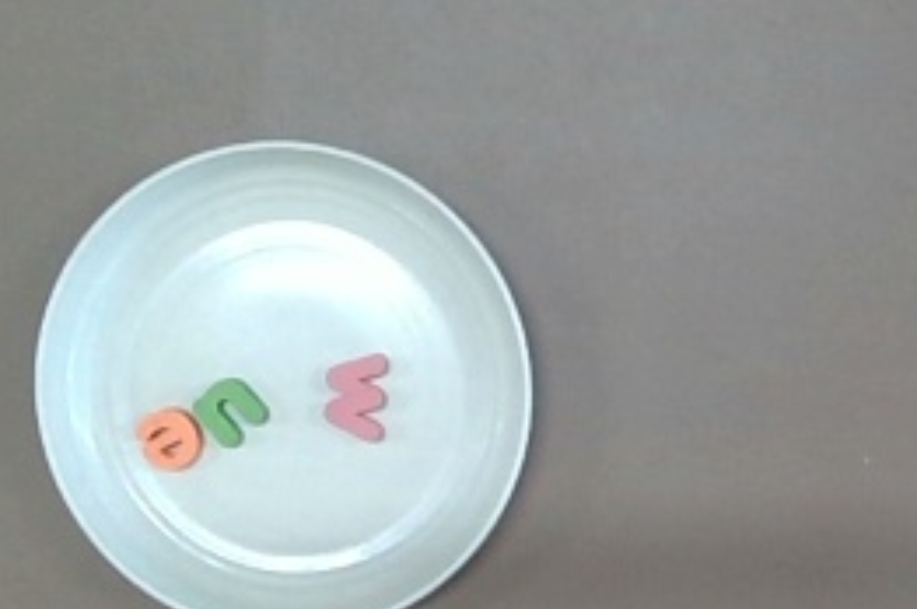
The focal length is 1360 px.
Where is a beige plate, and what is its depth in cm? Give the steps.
Position in the image: (292, 558)
Edges: (36, 390), (533, 390)
Size in the image = 533 − 36 = 497 px
Physical size ≈ 20.0 cm
Distance from the camera = focal length × physical size ÷ size in the image = 1360 × 20.0 ÷ 497 = 54.7 cm
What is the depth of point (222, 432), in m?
0.561
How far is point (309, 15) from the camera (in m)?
0.547
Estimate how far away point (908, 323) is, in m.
0.558
